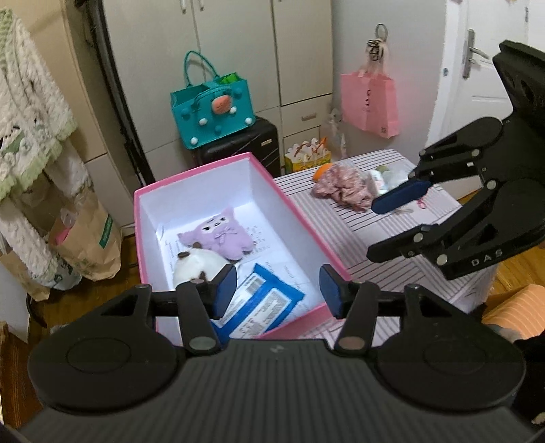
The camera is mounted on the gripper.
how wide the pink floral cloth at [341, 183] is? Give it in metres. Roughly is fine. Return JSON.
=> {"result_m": 0.10}
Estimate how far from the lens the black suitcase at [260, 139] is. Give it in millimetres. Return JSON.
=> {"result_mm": 998}
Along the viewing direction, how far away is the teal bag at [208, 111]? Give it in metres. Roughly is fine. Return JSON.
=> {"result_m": 0.85}
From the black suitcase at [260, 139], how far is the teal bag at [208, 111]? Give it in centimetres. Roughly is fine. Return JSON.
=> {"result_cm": 24}
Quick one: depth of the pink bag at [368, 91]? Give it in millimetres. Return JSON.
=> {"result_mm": 990}
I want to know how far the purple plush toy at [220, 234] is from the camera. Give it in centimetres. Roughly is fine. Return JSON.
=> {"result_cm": 38}
